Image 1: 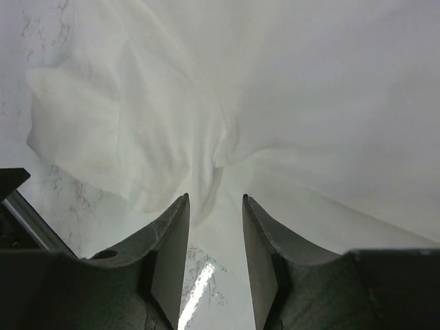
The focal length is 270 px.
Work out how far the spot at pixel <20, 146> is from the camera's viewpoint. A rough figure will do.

around 35 centimetres

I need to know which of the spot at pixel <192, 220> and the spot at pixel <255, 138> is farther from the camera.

the spot at pixel <192, 220>

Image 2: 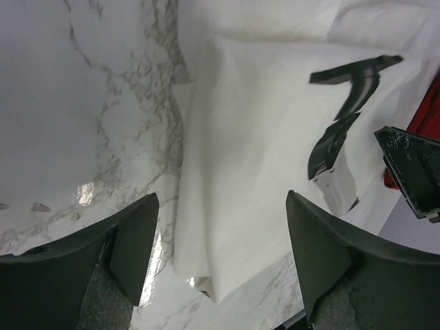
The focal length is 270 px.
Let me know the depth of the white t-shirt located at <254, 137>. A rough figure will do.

around 17 centimetres

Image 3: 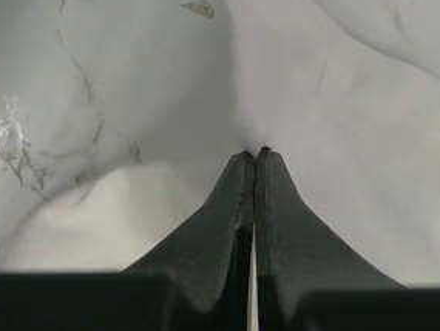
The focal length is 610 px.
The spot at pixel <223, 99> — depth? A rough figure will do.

around 22 centimetres

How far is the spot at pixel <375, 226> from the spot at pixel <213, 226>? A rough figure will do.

around 15 centimetres

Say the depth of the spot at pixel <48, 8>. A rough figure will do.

around 20 centimetres

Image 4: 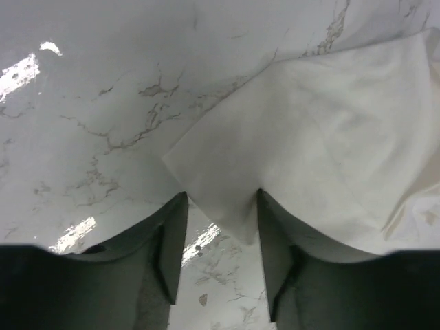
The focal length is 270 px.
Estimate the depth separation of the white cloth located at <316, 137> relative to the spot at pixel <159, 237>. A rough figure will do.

around 9 centimetres

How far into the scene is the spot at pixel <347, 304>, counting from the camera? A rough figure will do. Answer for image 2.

around 8 centimetres

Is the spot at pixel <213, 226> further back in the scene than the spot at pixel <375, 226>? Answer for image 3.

no

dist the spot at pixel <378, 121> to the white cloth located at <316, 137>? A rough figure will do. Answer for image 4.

around 6 centimetres

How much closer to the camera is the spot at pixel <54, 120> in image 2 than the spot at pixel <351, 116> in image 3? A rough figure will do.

11 centimetres

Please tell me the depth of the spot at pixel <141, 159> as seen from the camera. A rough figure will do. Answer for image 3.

around 22 centimetres

